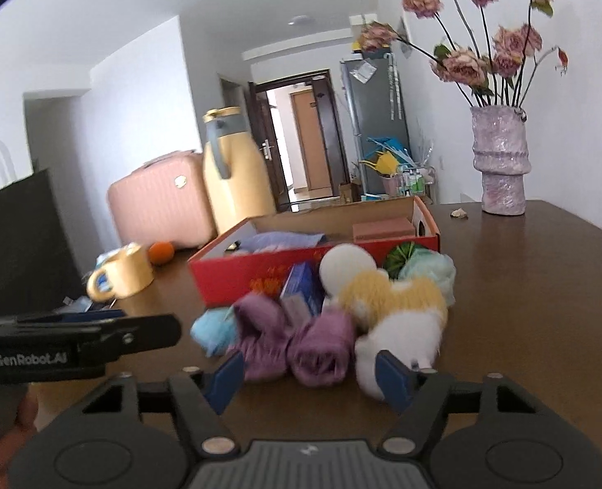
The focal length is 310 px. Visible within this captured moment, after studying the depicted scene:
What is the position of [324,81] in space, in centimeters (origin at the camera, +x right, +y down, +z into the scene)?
(34.2, -257.3, 432.4)

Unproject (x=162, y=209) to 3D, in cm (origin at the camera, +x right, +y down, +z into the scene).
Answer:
(-34.5, -9.4, 71.2)

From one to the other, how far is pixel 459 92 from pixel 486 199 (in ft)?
3.195

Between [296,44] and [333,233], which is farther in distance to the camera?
[296,44]

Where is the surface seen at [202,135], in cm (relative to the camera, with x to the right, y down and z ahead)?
(-98.2, -111.4, 285.9)

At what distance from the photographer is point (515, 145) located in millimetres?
496

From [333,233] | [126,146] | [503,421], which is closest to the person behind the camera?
[503,421]

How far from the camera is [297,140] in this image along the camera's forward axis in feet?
16.447

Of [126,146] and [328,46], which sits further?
[328,46]

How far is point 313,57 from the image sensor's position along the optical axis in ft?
13.569

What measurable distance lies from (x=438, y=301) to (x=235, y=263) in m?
0.253

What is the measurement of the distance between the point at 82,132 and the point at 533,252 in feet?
13.875

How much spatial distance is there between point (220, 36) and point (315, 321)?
4.257 meters

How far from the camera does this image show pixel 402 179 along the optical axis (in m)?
2.156

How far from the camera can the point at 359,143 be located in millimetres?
3049

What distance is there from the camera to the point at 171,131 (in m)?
2.779

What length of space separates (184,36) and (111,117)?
121.4cm

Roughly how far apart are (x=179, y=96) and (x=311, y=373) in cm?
313.9

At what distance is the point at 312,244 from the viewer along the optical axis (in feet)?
1.658

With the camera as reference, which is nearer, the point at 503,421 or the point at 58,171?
the point at 503,421

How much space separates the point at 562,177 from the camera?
555 mm

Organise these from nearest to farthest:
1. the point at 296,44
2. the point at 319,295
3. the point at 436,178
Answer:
1. the point at 319,295
2. the point at 436,178
3. the point at 296,44

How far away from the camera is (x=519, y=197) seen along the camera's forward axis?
54.2 cm
